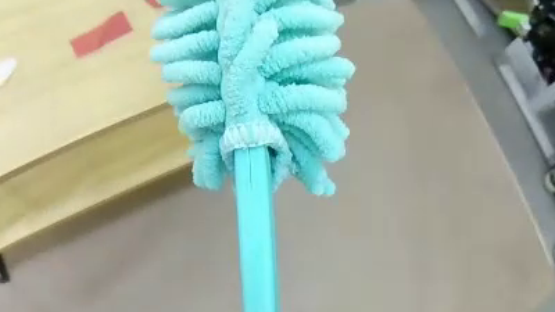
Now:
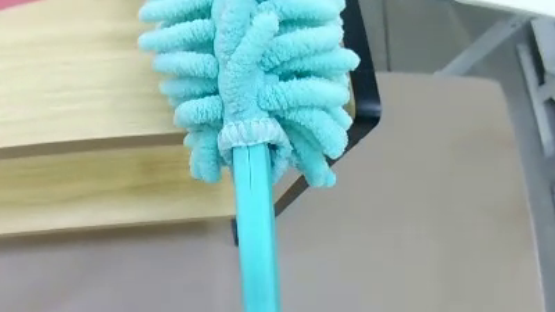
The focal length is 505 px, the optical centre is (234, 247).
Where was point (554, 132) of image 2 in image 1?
[478, 13]
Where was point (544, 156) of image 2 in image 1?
[477, 36]
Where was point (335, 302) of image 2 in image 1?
[340, 184]
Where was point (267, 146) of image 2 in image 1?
moved
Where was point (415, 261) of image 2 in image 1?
[386, 138]
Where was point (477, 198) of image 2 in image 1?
[416, 80]
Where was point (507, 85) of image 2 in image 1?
out of view
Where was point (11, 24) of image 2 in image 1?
[123, 46]
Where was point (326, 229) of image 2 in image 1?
hidden
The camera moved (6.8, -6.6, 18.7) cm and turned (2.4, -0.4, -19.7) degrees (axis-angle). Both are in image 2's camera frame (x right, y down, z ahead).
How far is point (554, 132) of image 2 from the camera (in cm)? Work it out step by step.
Same point in image 1: (478, 13)
Lens distortion: too large to triangulate
Estimated depth ≈ 178.6 cm
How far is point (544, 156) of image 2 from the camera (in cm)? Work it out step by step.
Same point in image 1: (477, 36)
Lens distortion: too large to triangulate
Estimated depth ≈ 175.5 cm
